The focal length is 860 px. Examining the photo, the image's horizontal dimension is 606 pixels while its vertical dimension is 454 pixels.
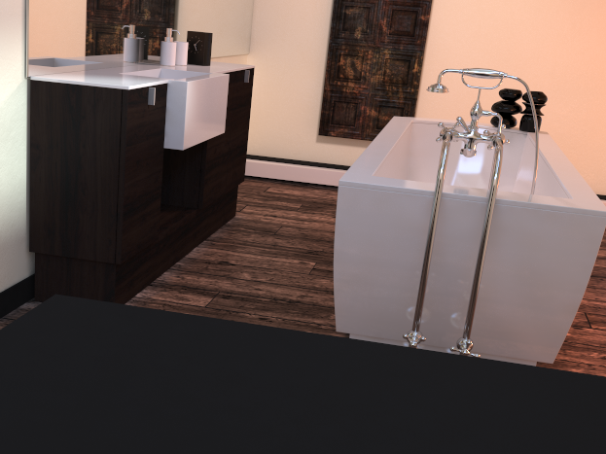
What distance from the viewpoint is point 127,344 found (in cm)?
93

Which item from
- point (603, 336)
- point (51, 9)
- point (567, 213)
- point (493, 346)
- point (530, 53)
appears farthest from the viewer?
point (530, 53)

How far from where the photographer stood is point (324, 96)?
6.01m

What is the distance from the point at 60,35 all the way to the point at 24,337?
250 centimetres

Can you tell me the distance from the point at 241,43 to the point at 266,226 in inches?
65.1

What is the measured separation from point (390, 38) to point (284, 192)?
4.14ft

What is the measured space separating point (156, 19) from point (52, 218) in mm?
1432

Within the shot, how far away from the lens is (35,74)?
9.98ft

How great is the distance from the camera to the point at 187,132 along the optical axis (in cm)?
343

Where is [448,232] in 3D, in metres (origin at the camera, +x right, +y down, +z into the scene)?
(0.45, 0.02, 2.66)

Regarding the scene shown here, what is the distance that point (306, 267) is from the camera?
4.03m

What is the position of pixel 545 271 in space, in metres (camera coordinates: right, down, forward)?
(0.74, 0.14, 2.67)

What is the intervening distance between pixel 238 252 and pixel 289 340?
10.5 ft

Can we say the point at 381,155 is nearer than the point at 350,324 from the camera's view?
No

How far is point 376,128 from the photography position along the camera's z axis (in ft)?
19.7

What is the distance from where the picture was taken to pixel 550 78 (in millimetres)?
5778

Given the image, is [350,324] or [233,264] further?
[233,264]

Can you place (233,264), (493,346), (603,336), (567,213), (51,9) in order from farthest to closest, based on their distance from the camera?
(233,264) → (603,336) → (51,9) → (493,346) → (567,213)

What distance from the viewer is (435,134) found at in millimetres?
4590

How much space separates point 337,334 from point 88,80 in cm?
129

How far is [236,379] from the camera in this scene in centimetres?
87

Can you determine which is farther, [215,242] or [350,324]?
[215,242]

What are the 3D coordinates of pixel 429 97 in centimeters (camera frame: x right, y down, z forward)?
(86, -88, 595)
